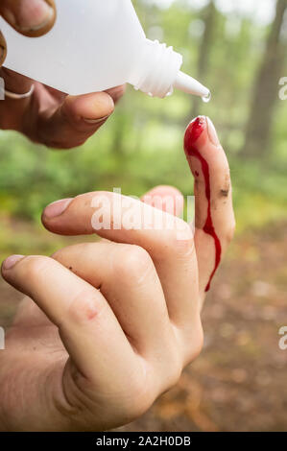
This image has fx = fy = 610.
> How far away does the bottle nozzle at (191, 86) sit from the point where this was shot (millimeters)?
272
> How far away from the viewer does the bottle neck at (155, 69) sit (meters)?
0.266
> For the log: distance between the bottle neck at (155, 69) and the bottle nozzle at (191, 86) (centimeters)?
1.8
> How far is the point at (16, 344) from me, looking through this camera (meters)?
0.297
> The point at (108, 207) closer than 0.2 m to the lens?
Nope.
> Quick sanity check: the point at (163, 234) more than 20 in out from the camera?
Nope.
